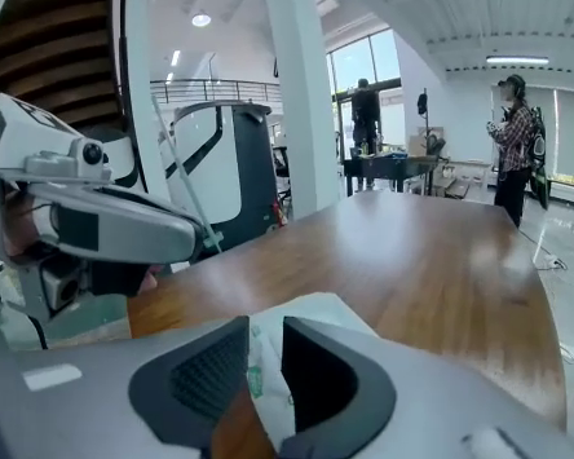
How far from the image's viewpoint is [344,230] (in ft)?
1.615

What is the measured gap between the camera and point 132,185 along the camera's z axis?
1280 mm

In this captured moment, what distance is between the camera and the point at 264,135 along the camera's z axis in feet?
4.350

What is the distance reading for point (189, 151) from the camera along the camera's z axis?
1.116 meters

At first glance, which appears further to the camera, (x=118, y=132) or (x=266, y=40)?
(x=266, y=40)

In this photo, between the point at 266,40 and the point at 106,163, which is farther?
the point at 266,40

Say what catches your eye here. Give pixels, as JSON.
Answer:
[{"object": "pack", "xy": [316, 309]}]

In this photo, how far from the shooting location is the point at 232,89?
232.37 inches

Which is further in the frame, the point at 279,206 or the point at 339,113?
the point at 339,113

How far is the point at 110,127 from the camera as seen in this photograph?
65.20 inches

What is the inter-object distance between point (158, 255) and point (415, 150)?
5.964 metres

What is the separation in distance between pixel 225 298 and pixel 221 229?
107.5 cm

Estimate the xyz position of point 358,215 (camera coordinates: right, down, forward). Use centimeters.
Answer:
(22.2, -4.3, 59.1)

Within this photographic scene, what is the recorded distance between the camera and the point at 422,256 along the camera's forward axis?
0.341m

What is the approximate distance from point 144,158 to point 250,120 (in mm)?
777

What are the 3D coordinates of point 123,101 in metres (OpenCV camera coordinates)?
(-1.926, -1.545, 1.599)

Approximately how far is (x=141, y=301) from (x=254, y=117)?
1.328 metres

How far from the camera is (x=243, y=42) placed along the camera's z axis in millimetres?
5071
